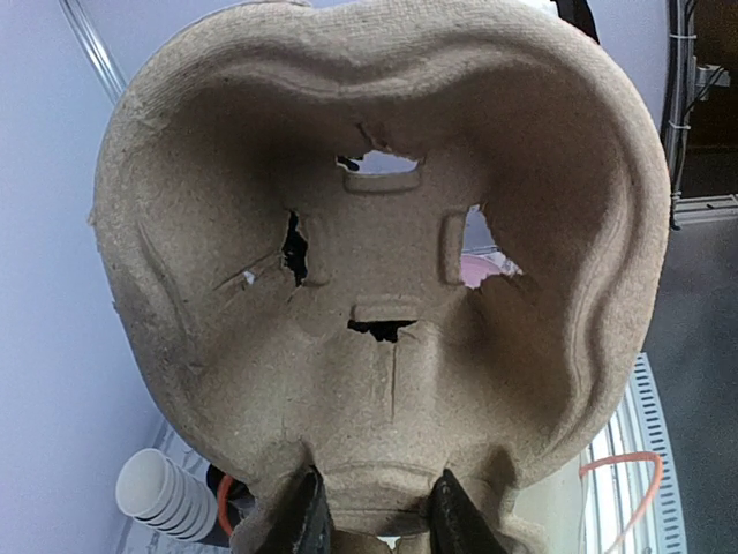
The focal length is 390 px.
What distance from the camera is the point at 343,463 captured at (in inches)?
3.20

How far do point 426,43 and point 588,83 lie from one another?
0.080 ft

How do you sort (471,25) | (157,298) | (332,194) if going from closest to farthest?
1. (471,25)
2. (157,298)
3. (332,194)

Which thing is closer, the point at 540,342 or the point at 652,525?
the point at 540,342

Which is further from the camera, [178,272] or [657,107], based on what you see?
[657,107]

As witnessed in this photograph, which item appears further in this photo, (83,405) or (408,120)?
(83,405)

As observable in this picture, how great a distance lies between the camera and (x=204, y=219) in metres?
0.074

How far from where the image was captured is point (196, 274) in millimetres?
72

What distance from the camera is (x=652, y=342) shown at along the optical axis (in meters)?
0.477

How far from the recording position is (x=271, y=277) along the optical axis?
0.095 m

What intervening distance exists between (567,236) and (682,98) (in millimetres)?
702

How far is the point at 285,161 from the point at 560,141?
0.198 feet

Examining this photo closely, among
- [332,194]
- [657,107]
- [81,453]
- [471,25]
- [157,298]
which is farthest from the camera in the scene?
[657,107]

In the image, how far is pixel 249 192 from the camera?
0.274 ft

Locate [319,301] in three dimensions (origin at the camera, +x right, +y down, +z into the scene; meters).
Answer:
(-0.015, 0.005, 0.104)

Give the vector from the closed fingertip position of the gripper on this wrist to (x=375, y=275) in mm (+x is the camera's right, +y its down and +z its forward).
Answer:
(-1, -56, 8)

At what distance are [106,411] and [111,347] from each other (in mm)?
116

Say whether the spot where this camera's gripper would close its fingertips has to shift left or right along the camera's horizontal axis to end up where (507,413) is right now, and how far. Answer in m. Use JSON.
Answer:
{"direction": "right", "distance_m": 0.030}

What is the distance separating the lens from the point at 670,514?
314 millimetres

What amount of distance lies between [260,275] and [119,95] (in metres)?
0.826

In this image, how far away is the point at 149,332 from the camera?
0.066 meters

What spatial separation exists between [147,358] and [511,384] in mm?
81

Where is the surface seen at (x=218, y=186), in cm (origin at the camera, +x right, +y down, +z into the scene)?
(-3.3, -2.0, 7.5)

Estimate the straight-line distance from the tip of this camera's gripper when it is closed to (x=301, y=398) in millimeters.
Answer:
32

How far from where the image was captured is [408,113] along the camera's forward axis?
0.197 ft

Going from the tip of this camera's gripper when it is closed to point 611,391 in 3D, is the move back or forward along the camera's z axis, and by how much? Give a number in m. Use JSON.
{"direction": "back", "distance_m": 0.027}

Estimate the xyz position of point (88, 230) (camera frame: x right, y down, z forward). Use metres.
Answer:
(-0.521, -0.099, 0.568)
